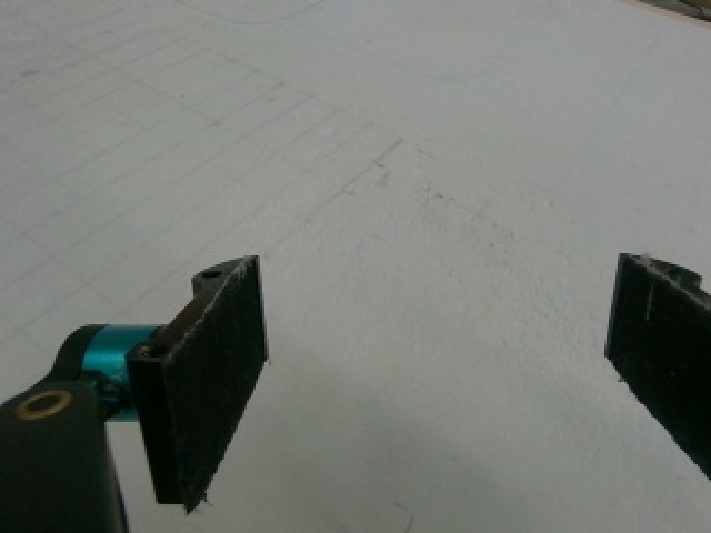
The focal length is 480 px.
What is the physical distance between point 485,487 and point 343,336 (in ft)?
0.21

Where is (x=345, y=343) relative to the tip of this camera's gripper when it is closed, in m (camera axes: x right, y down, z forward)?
(-0.019, 0.017, 0.050)

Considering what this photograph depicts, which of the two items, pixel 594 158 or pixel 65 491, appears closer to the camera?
pixel 65 491

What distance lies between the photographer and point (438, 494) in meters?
0.13

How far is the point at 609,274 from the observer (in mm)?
184

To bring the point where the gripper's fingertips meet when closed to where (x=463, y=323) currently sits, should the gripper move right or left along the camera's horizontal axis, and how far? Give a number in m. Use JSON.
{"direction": "right", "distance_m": 0.022}

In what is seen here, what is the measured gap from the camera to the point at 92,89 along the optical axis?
0.25 meters

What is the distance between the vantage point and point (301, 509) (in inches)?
5.09

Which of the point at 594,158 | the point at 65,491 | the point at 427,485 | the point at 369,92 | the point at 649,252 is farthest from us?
the point at 369,92

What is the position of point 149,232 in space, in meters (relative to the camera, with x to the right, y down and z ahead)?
(-0.079, -0.013, 0.192)

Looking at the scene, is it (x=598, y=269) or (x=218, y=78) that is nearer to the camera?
(x=598, y=269)

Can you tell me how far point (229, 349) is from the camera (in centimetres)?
8.6

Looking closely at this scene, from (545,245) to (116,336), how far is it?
0.16 metres

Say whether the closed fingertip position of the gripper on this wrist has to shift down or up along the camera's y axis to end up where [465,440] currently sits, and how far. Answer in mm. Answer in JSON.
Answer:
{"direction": "down", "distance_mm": 43}

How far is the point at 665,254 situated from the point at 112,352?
0.20m

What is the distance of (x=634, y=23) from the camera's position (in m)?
0.33

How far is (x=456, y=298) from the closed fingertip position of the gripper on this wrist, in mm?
67

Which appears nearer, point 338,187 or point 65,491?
point 65,491

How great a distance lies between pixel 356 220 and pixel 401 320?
0.05 m

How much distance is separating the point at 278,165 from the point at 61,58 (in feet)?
0.51

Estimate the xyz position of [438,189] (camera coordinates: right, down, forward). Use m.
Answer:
(0.037, -0.034, 0.212)

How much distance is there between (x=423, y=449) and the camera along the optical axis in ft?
0.46

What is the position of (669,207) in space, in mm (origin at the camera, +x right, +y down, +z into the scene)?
(143, -27, 210)

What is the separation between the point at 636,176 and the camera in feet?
0.73

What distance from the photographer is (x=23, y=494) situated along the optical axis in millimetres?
49

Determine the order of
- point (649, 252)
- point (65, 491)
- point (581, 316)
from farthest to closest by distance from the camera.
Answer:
point (649, 252)
point (581, 316)
point (65, 491)

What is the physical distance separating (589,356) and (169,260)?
6.06 inches
